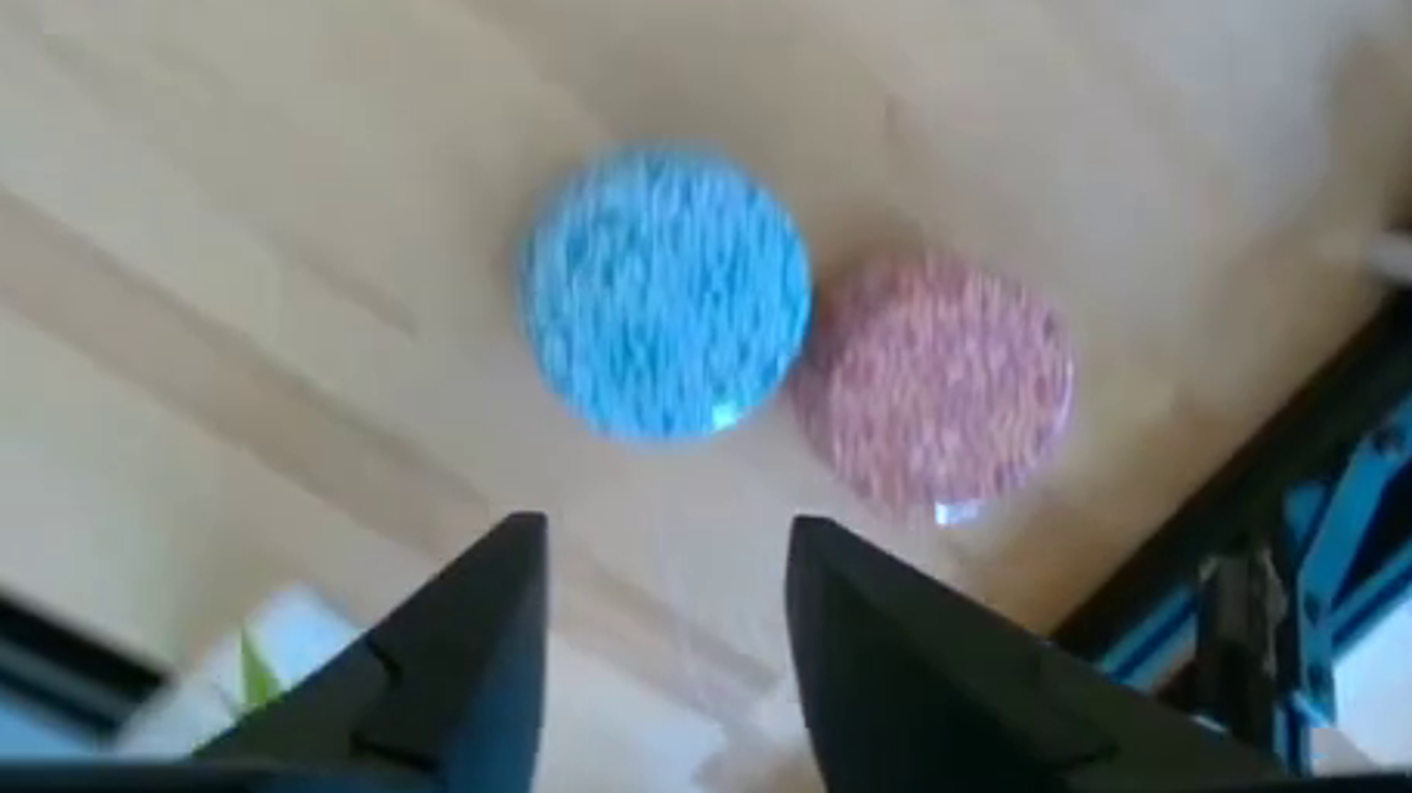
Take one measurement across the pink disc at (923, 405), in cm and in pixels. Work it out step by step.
True size ≈ 5.7 cm
Edges: (876, 502), (989, 274)
Size in the image = √((989 - 876)² + (502 - 274)²) = 254 px
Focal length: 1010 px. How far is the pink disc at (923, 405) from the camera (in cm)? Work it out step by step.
Depth = focal length · true size / size in the image = 1010 · 5.7 / 254 = 22.7 cm
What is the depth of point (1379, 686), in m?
0.336
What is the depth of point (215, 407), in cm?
24.3
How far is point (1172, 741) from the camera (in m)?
0.061
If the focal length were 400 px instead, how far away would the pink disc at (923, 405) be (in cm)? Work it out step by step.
Depth = focal length · true size / size in the image = 400 · 5.7 / 254 = 9.0 cm
